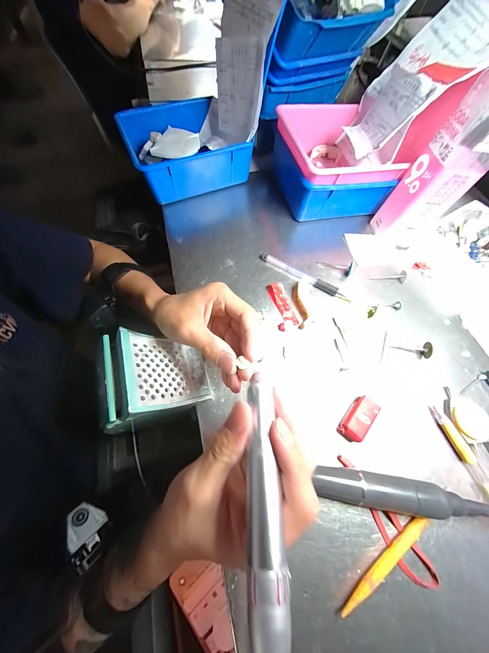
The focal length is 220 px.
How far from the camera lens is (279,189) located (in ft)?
1.229

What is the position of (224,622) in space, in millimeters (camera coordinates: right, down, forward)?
(-23, 338, 255)

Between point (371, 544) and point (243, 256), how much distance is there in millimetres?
334

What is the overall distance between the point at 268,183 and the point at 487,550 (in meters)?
0.521

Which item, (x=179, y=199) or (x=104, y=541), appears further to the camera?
(x=179, y=199)

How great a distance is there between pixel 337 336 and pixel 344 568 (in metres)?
0.213

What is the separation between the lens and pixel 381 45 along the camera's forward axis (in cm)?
42.4

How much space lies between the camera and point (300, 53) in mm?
300

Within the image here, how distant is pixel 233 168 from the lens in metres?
0.347

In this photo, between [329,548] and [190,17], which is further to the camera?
[190,17]

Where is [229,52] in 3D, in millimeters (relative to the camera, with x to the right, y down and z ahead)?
(-20, -358, 292)

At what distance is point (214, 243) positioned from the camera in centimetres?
33.1

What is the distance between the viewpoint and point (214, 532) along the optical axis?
127mm

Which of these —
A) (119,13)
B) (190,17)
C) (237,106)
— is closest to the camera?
(237,106)

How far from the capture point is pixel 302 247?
33.2 cm

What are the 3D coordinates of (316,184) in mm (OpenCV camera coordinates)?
(93, -183, 288)

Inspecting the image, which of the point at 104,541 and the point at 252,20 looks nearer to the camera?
the point at 104,541

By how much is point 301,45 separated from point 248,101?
0.092 meters

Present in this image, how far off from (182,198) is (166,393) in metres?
0.304

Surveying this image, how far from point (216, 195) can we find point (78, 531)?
44.1cm

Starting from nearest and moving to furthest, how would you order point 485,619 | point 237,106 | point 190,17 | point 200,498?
point 200,498
point 485,619
point 237,106
point 190,17

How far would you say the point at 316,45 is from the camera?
11.73 inches

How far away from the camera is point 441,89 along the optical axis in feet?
0.770
